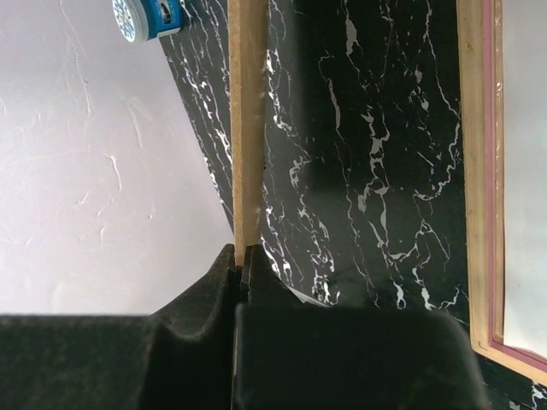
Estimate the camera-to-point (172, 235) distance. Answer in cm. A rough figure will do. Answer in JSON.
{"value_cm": 67}
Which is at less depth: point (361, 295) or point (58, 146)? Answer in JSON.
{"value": "point (361, 295)"}
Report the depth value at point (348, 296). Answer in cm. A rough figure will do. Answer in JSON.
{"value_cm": 49}
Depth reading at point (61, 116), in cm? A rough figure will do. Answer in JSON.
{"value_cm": 54}
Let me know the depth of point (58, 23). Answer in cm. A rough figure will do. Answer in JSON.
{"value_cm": 52}
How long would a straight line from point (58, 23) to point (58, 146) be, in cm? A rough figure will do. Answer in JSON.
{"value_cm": 18}
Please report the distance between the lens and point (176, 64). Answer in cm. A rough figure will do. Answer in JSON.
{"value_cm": 57}
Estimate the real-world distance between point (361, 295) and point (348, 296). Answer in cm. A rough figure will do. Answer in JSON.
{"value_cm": 3}
